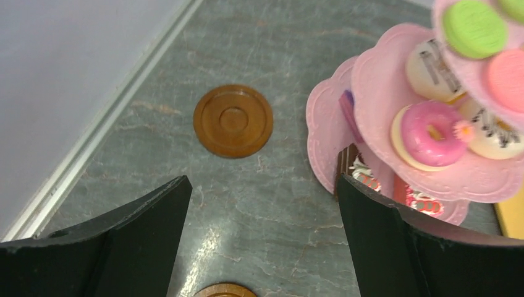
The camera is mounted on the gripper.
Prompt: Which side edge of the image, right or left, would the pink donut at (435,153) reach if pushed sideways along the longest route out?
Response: Left

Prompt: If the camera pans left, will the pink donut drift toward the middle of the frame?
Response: No

